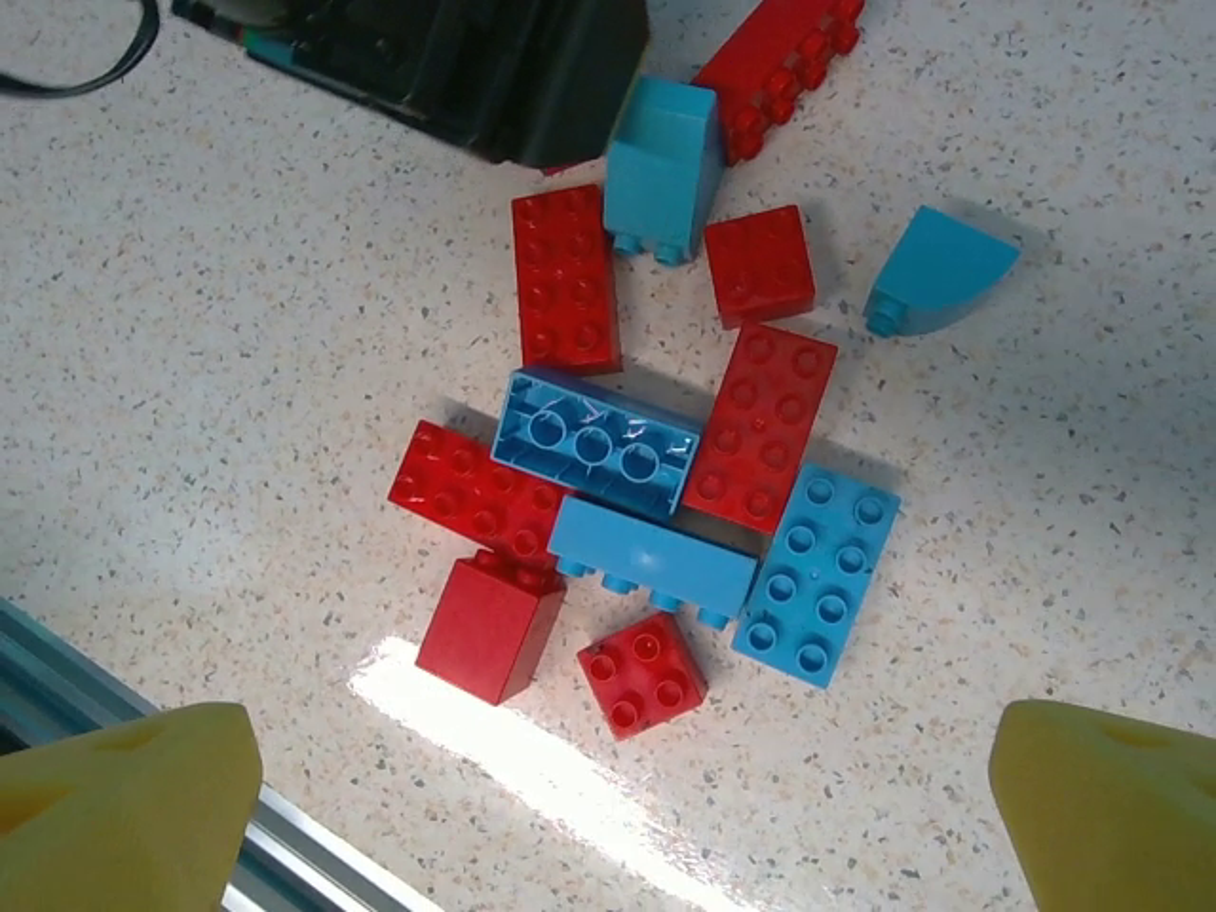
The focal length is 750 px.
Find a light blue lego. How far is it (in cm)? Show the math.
Position in the image: (943, 265)
Edges: (908, 335), (971, 226)
Size in the image = sqrt((971 - 908)^2 + (335 - 226)^2) = 126 px
Physical size ≈ 3.7 cm
Distance = focal length * physical size / size in the image = 750 * 3.7 / 126 = 22.0 cm
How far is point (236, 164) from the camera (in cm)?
31.5
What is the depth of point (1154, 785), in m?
0.067
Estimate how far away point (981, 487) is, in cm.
23.9
